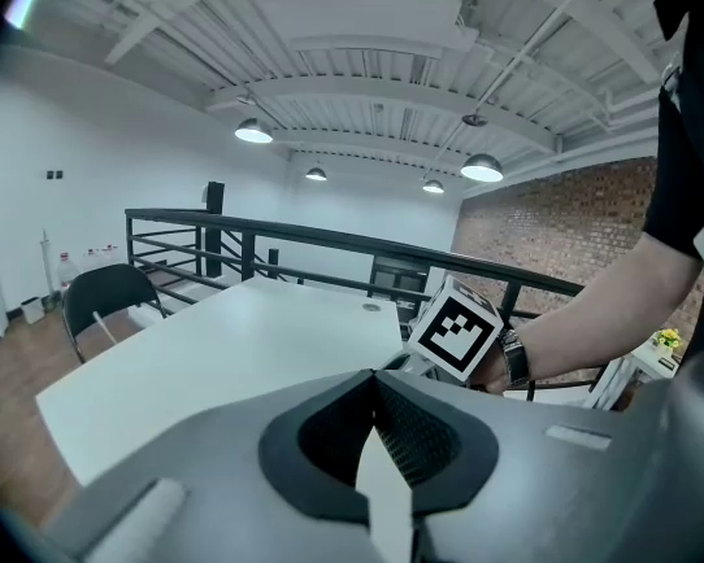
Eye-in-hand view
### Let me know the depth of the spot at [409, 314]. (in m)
6.97

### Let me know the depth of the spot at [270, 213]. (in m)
5.34

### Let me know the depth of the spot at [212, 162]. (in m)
2.93

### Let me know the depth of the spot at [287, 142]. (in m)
4.05

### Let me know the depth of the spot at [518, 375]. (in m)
0.16

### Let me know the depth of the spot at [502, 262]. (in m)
3.14

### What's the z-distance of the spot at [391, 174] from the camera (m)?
5.32

